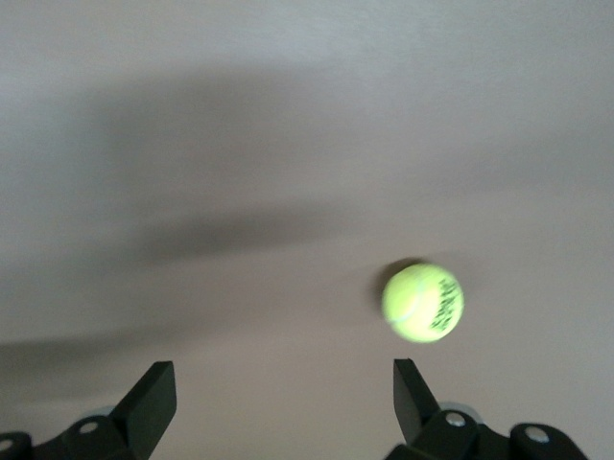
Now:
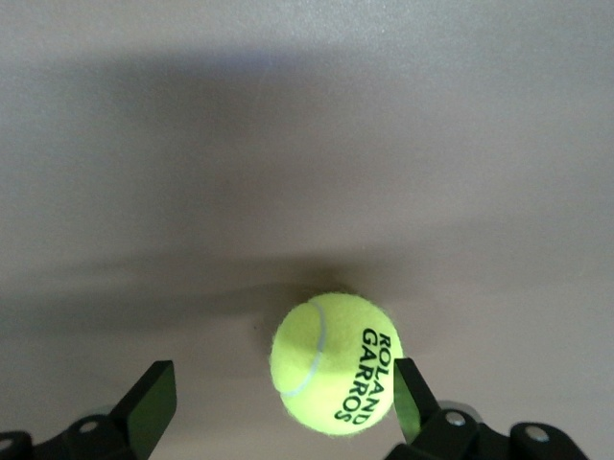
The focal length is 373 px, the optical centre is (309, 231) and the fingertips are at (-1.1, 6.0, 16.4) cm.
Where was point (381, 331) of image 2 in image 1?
[449, 281]
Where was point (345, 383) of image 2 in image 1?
[434, 308]
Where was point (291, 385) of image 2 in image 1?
[401, 314]
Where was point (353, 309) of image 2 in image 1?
[433, 270]
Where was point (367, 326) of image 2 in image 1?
[442, 279]
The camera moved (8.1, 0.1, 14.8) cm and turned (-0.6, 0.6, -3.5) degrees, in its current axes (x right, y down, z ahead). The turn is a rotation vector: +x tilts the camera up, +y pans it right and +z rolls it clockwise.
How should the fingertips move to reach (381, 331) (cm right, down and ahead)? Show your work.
Match in image 1: (449, 281)
Lens distortion: small
Corrected for the turn = (449, 281) rotated by (0.6, -0.6, 3.5) degrees = (441, 285)
Parallax in x = 441 - 381 = 60 px
Pixels from centre = 441 - 309 = 132 px
Depth = (focal length · move right - pixels from centre · move ahead) / parallax = (373 · 8.1 - 132 · 14.8) / 60 = (3021.3 - 1953.6) / 60 = 1067.7 / 60 = 17.8 cm
Right of the camera = (x - centre x) · depth / focal length = (381 - 309) · 17.8 / 373 = 3.4 cm
Down from the camera = (y - centre y) · depth / focal length = (331 - 231) · 17.8 / 373 = 4.8 cm
Offset = (right, down, depth) - fingertips = (3.4, 4.8, 17.8) - (-1.1, 6.0, 16.4) = (4.5, -1.2, 1.4) cm
Between the fingers? no
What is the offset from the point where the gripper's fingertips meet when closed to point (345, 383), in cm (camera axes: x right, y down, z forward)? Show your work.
Match in image 1: (434, 308)
Lens distortion: small
Corrected for the turn = (434, 308) rotated by (0.6, -0.6, 3.5) degrees = (425, 311)
Parallax in x = 425 - 345 = 80 px
Pixels from centre = 425 - 309 = 116 px
Depth = (focal length · move right - pixels from centre · move ahead) / parallax = (373 · 8.1 - 116 · 14.8) / 80 = (3021.3 - 1716.8) / 80 = 1304.5 / 80 = 16.3 cm
Right of the camera = (x - centre x) · depth / focal length = (345 - 309) · 16.3 / 373 = 1.6 cm
Down from the camera = (y - centre y) · depth / focal length = (383 - 231) · 16.3 / 373 = 6.6 cm
Offset = (right, down, depth) - fingertips = (1.6, 6.6, 16.3) - (-1.1, 6.0, 16.4) = (2.7, 0.6, -0.1) cm
Between the fingers? maybe
